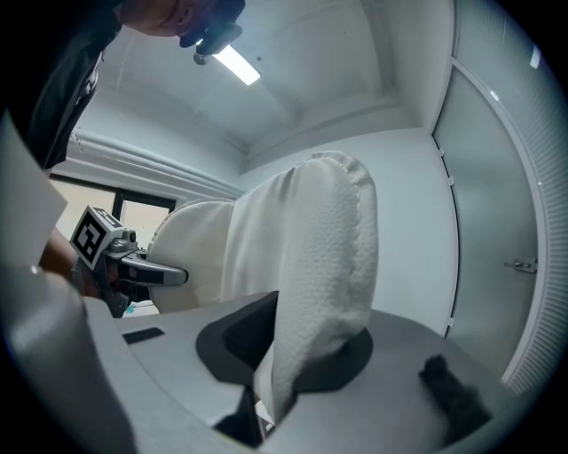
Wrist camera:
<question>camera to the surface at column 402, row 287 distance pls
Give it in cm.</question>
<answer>Roughly 104.6 cm</answer>
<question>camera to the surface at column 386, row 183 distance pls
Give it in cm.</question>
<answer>Roughly 126.3 cm</answer>
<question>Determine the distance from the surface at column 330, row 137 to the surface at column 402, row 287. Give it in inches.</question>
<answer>Roughly 89.2 in</answer>
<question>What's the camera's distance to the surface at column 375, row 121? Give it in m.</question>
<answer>Roughly 1.485 m</answer>
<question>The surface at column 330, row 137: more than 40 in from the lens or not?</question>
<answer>Yes</answer>
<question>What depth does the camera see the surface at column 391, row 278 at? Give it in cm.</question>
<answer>Roughly 112.7 cm</answer>
